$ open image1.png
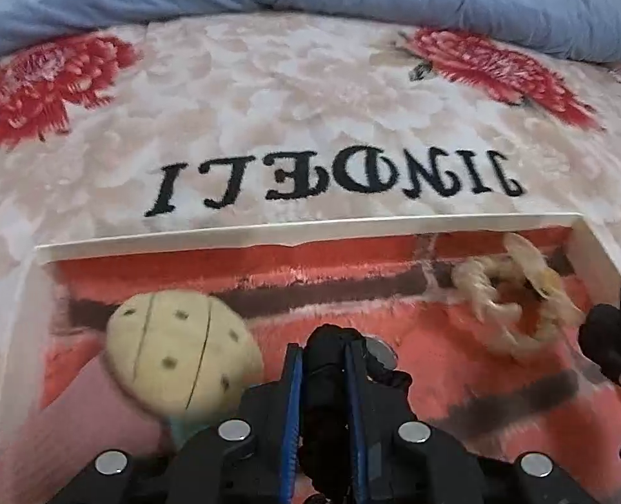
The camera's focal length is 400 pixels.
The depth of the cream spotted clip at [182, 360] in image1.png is 0.129 metres.
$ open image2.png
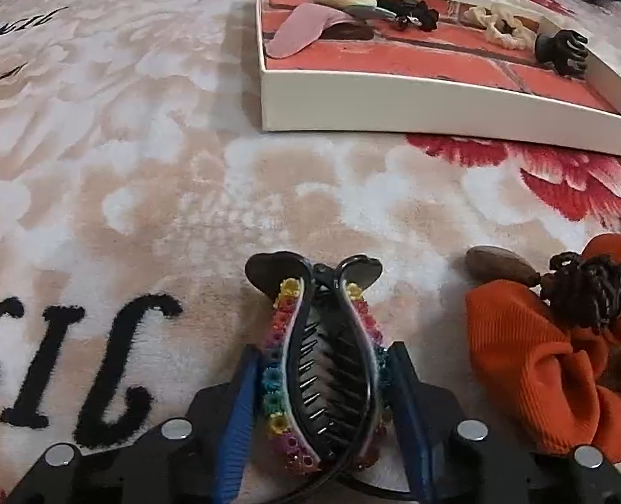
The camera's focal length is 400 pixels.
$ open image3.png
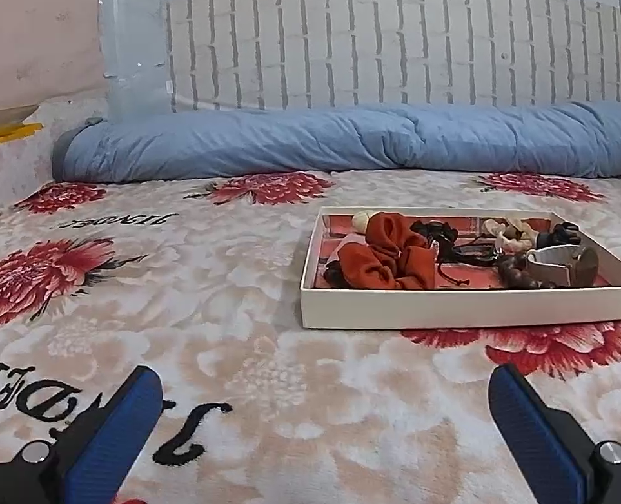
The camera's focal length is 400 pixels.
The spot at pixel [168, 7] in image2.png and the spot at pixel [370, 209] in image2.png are 0.324 metres apart.
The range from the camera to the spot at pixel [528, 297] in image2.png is 0.117 metres.
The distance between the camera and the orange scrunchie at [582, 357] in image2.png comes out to 0.094 metres.
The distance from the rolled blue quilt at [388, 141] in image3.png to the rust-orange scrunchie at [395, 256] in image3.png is 0.618 metres.
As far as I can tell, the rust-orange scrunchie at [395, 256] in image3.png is 0.340 metres from the camera.
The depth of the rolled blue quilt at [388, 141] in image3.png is 0.890 metres.
